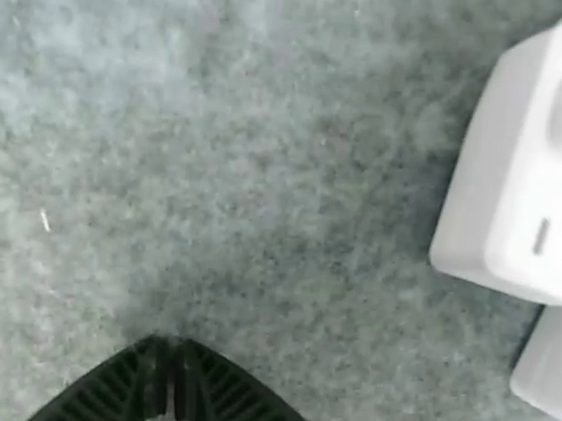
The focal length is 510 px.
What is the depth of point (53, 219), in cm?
11.0
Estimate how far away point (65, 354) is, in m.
0.117
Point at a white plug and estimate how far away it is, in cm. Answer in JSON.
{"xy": [499, 240], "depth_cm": 9.4}
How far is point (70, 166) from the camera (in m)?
0.108
